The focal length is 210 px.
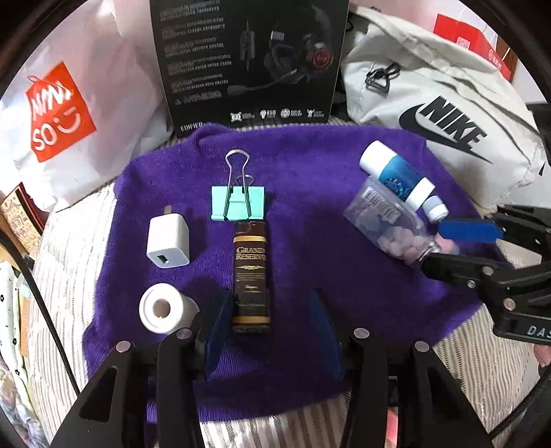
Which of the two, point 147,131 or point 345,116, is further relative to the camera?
point 345,116

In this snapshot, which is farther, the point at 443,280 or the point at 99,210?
the point at 99,210

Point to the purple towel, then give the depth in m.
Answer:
[310,179], 0.190 m

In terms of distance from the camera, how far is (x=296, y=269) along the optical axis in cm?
14.6

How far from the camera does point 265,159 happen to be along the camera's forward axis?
0.632ft

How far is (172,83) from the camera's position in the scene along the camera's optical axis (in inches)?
6.58

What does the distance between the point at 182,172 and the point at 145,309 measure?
0.124m

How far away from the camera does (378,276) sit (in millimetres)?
144

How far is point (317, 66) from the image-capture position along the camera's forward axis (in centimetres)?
18.4

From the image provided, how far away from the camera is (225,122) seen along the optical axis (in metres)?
0.233

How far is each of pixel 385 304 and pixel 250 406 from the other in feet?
0.374

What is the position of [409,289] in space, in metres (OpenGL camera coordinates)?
(0.108, -0.039, -0.138)

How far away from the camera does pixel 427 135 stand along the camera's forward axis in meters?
0.190

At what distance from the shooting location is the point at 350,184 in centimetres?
18.9

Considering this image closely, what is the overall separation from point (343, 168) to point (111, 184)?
0.270 metres

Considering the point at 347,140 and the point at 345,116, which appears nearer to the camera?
the point at 347,140

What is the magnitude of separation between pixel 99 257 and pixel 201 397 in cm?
15.3

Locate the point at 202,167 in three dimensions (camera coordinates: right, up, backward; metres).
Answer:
(-0.064, 0.065, -0.177)
